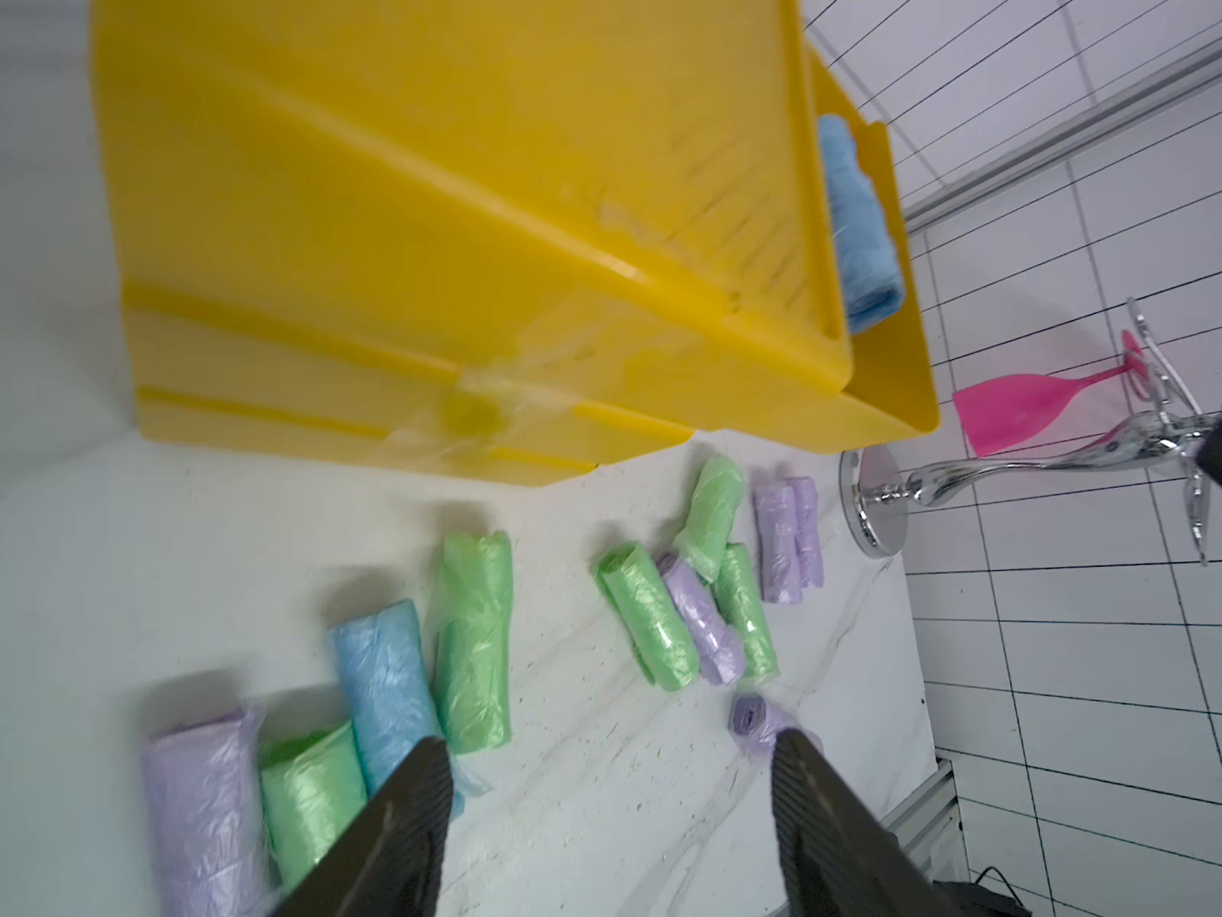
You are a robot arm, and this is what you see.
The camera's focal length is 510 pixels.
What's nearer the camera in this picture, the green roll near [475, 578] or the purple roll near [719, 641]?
green roll

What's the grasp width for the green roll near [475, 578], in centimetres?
3.7

